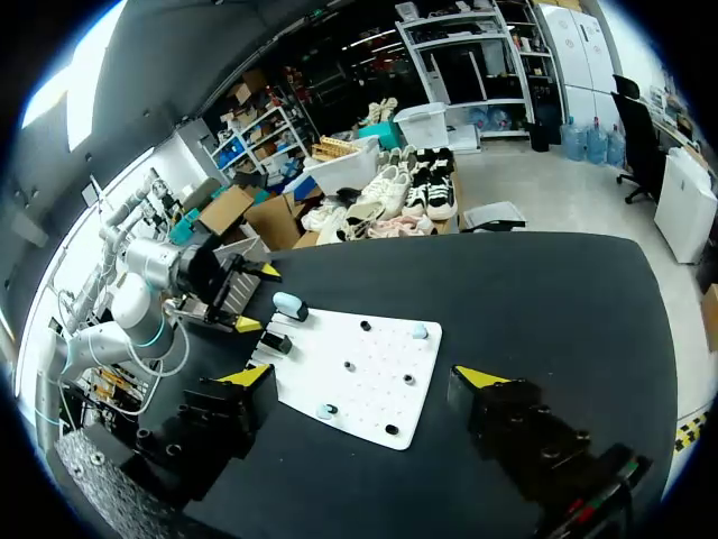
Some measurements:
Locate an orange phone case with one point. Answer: orange phone case not visible
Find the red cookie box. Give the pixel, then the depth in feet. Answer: no red cookie box in this image
